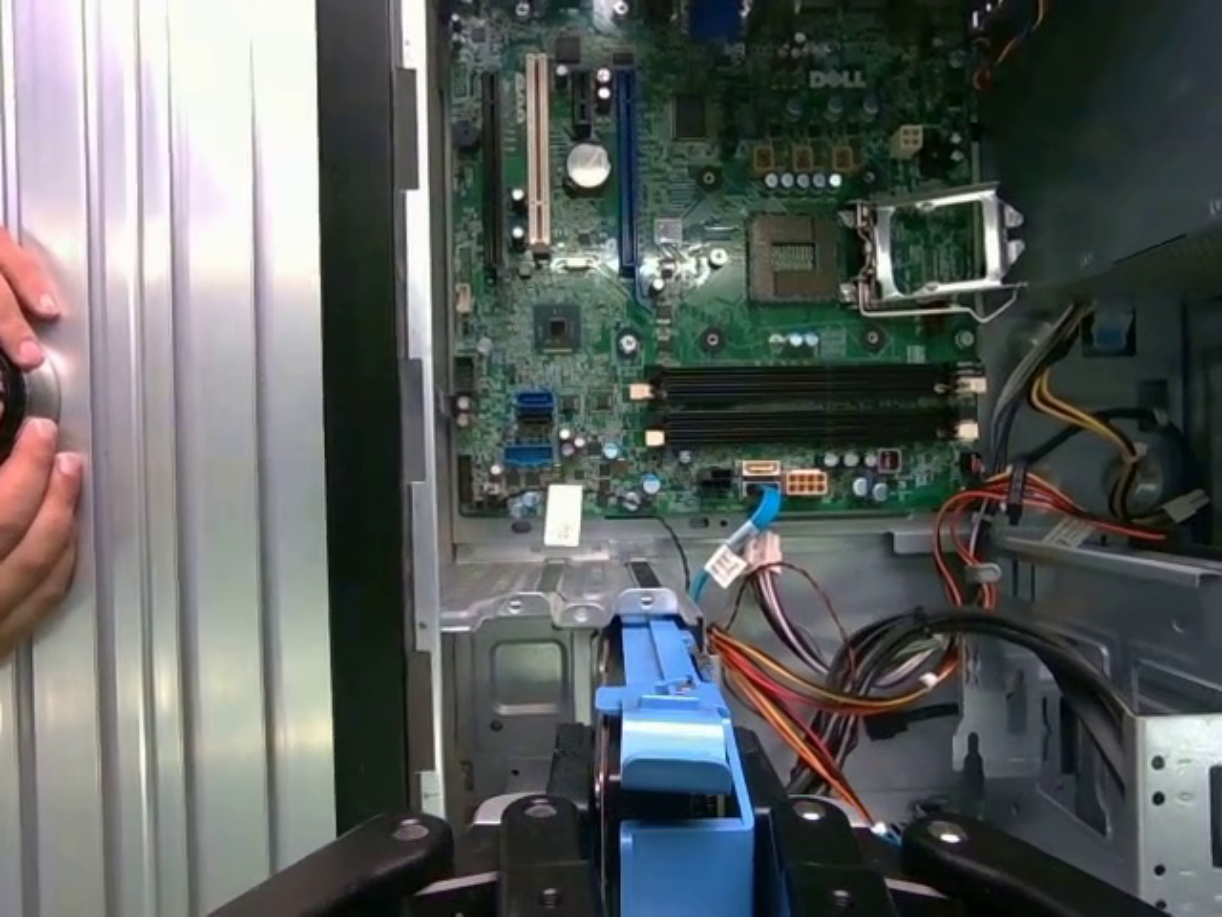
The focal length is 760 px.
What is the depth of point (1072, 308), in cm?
34.2
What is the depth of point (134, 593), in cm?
36.2
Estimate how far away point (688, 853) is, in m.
0.117
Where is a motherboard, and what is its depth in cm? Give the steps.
Pixel: (669, 352)
Edges: (450, 258), (876, 255)
Span in the image = √((876 − 450)² + (258 − 255)²) = 426 px
Actual span ≈ 19.6 cm
Distance = focal length × actual span / span in the image = 760 × 19.6 / 426 = 35.0 cm
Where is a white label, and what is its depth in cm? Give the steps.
Pixel: (562, 524)
Edges: (561, 546), (565, 483)
Span in the image = √((565 − 561)² + (546 − 483)²) = 63 px
Actual span ≈ 2.5 cm
Distance = focal length × actual span / span in the image = 760 × 2.5 / 63 = 30.2 cm
